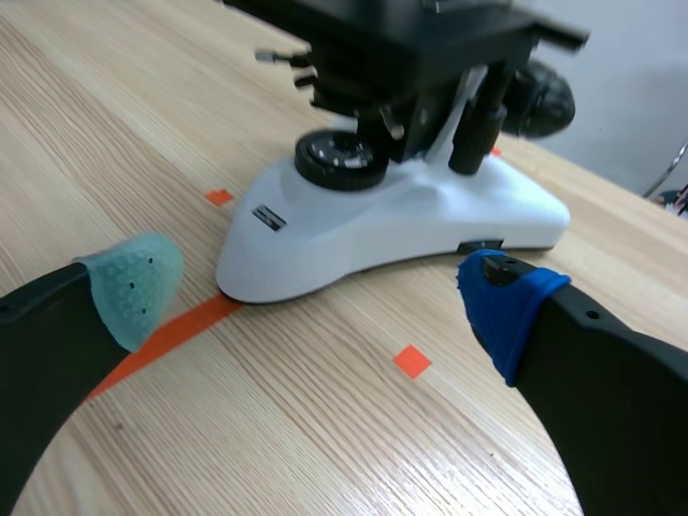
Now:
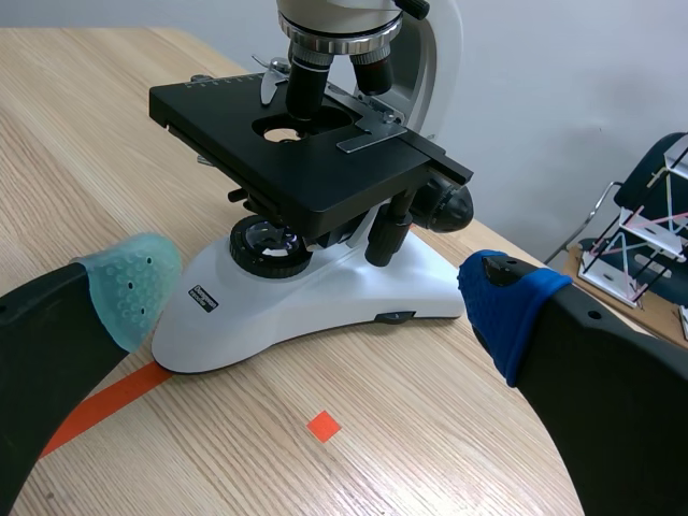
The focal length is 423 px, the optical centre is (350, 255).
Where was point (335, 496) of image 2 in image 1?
[434, 435]
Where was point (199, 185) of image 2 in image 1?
[253, 127]
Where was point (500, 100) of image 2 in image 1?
hidden
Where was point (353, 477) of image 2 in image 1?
[452, 416]
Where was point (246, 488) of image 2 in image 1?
[331, 425]
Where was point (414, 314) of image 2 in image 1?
[501, 243]
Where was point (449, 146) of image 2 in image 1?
hidden
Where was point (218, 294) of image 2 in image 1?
[285, 212]
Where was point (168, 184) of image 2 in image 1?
[221, 127]
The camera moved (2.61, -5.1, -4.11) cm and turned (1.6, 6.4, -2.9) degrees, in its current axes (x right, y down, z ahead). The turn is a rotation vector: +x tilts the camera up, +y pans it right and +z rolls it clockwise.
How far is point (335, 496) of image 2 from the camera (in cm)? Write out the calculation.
In image 1: (434, 435)
Lens distortion: small
Corrected for the turn = (434, 435) rotated by (-1.6, -6.4, 2.9) degrees = (377, 449)
Shift in y = 449 - 496 = -47 px
Pixels from centre = 449 - 255 = 194 px
Depth = (focal length × move down - pixels from centre × move ahead) / shift = (423 × (-5.1) - 194 × (-4.11)) / (-47) = (-2157.3 - (-797.34)) / (-47) = -1359.96 / (-47) = 28.9 cm
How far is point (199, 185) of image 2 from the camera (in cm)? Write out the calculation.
In image 1: (253, 127)
Lens distortion: small
Corrected for the turn = (253, 127) rotated by (-1.6, -6.4, 2.9) degrees = (209, 130)
Shift in y = 130 - 185 = -55 px
Pixels from centre = 130 - 255 = -125 px
Depth = (focal length × move down - pixels from centre × move ahead) / shift = (423 × (-5.1) - (-125) × (-4.11)) / (-55) = (-2157.3 - 513.75) / (-55) = -2671.05 / (-55) = 48.6 cm
